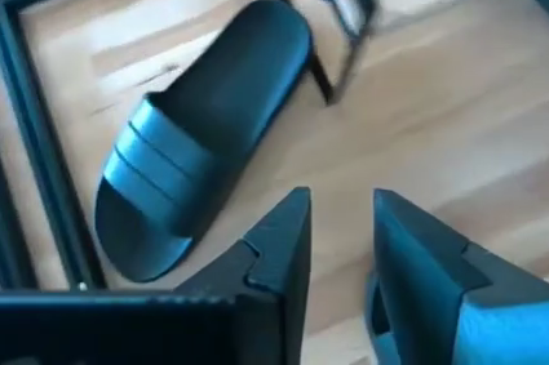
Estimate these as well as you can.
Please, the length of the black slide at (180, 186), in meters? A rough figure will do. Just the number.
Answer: 0.26
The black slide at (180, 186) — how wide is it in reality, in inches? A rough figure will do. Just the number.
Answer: 4
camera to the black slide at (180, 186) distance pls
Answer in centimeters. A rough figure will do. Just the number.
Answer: 31
